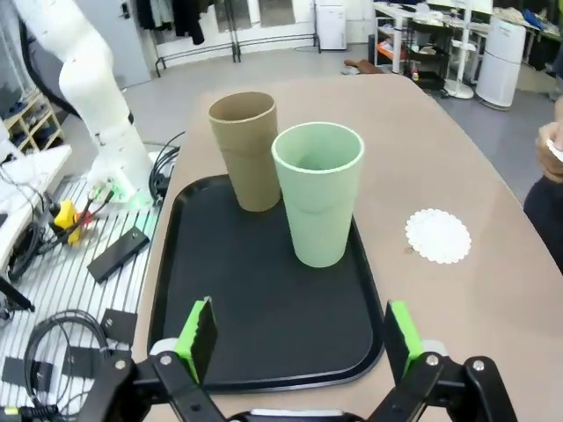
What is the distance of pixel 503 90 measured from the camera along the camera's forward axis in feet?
7.297

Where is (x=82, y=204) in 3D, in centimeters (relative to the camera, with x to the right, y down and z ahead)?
(-55.6, -4.6, 75.2)

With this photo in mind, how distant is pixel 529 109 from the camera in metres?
2.432

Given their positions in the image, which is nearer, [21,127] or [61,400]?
[61,400]

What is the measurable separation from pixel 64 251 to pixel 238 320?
572mm

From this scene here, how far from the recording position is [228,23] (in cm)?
340.6

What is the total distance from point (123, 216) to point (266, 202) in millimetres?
433

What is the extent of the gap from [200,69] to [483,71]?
125.92 inches

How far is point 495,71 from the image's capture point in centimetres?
215.2

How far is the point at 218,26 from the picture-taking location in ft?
11.234

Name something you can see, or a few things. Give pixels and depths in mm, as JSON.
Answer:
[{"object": "loose coaster", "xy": [437, 236], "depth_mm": 404}, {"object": "slotted metal bench", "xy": [62, 290], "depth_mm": 562}]

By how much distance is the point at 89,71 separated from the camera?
46.5 centimetres

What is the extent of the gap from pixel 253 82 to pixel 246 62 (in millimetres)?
708

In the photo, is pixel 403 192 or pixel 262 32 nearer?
pixel 403 192

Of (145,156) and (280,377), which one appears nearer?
(280,377)

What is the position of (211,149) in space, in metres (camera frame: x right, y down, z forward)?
(-0.138, -0.138, 0.594)

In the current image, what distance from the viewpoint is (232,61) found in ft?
11.702

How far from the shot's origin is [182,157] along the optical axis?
58.7 cm
